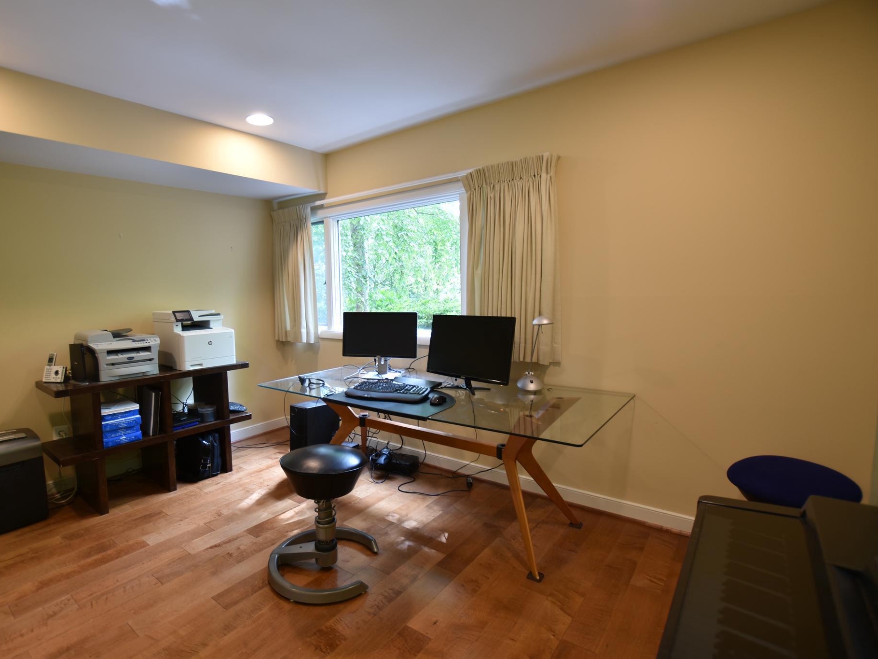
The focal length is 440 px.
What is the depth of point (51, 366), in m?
2.69
